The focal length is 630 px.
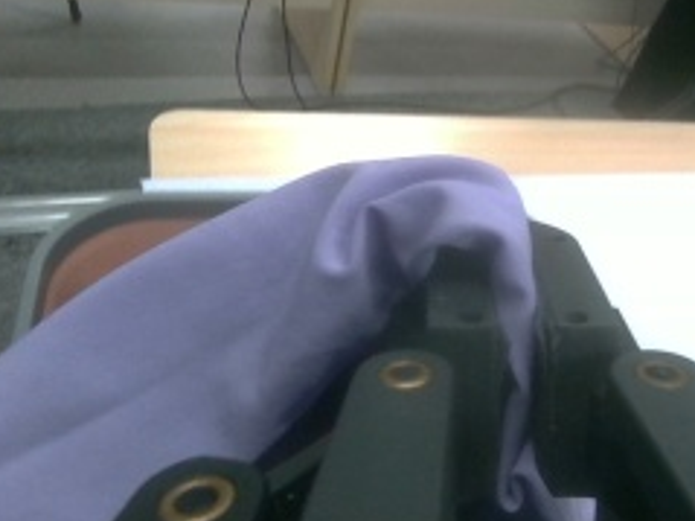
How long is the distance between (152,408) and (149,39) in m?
1.661

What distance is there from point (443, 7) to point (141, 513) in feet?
5.310

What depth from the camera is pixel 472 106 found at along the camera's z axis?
66.99 inches

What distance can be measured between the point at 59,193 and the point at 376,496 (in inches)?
51.25

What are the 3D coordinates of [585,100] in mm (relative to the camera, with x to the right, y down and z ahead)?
(725, -487, 1822)

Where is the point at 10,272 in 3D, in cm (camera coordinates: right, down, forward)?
(-54.5, 1.7, 112.0)

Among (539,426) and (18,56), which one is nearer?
(539,426)

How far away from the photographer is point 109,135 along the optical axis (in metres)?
1.368

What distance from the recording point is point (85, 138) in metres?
1.352

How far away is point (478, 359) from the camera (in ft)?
0.255

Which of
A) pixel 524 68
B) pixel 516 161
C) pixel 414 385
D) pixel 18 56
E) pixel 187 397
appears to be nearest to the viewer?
pixel 414 385

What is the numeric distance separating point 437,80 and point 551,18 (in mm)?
349

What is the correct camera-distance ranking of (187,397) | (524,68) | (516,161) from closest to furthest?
(187,397) → (516,161) → (524,68)

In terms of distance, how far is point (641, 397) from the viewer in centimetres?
6.4

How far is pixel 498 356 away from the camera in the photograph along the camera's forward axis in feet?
0.257

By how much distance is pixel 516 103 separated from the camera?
174.0cm

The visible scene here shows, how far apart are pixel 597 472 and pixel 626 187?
1.393ft

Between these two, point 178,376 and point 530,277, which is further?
point 178,376

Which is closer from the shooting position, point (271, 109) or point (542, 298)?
point (542, 298)

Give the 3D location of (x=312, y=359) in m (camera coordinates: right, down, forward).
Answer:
(-0.005, 0.015, 0.101)

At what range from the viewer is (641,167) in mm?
513

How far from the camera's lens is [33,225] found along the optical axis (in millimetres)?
1178

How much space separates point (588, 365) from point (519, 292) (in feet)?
0.050
